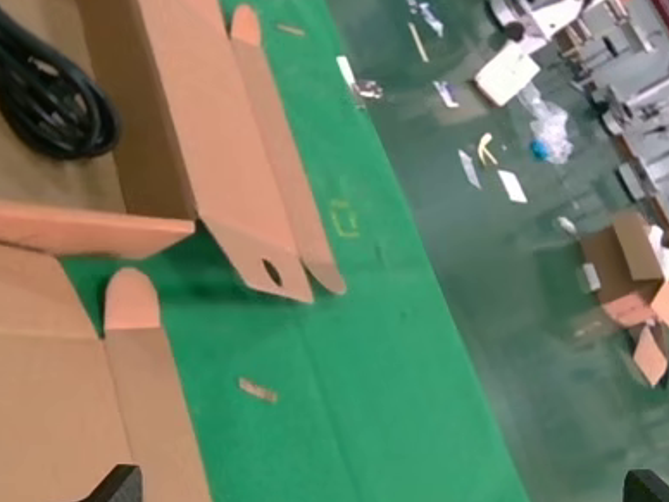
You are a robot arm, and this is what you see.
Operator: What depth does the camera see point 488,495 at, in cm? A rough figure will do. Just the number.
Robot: 67
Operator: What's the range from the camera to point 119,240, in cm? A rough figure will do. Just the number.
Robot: 39
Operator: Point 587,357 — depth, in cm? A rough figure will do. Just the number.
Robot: 368
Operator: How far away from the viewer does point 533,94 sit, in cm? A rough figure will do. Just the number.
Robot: 499
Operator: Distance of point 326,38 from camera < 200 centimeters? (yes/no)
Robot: Yes
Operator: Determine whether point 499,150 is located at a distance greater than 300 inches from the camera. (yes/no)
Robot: No
